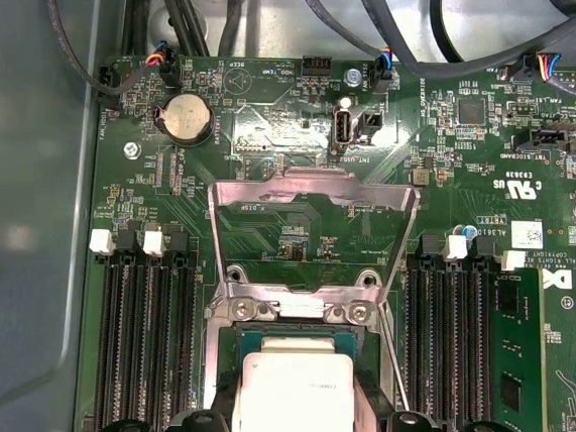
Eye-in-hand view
Determine the distance from the green motherboard near (254, 135) to the spot at pixel (171, 193).
~1.7 inches

Determine the distance from the spot at pixel (220, 75) to the spot at pixel (572, 89).
~5.7 inches

Determine the distance from the spot at pixel (480, 134) to the spot at pixel (350, 108).
~2.3 inches

Determine the distance from the spot at pixel (567, 383) to the spot at pixel (312, 143).
~5.6 inches

Find the depth of the spot at pixel (171, 193).
~6.6 inches

